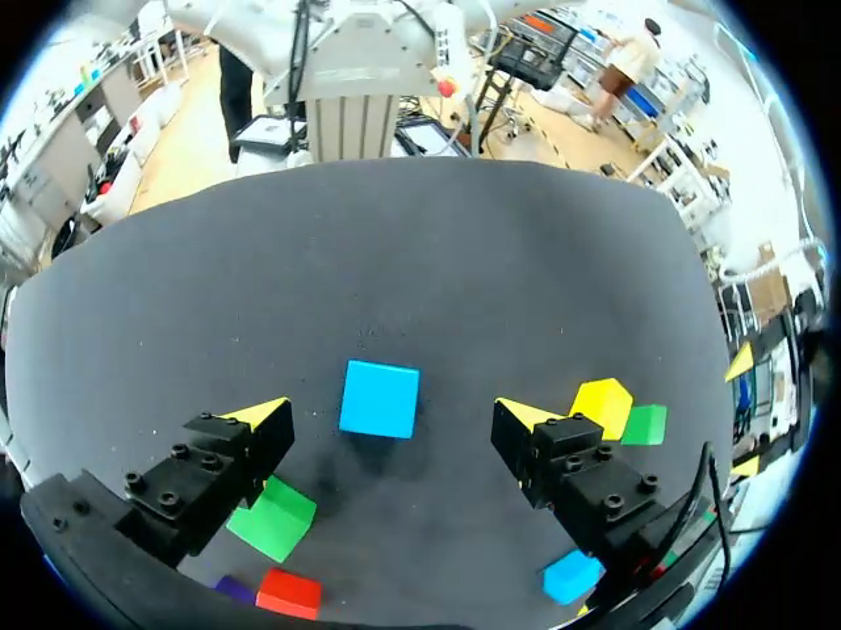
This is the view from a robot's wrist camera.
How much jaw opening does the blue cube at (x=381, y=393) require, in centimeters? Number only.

2.9

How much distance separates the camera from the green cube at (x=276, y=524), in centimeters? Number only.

8.1

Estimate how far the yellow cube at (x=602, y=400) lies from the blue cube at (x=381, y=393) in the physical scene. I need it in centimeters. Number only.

13.1

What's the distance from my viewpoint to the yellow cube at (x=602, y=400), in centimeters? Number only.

12.7

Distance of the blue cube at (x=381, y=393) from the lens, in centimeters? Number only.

10.8

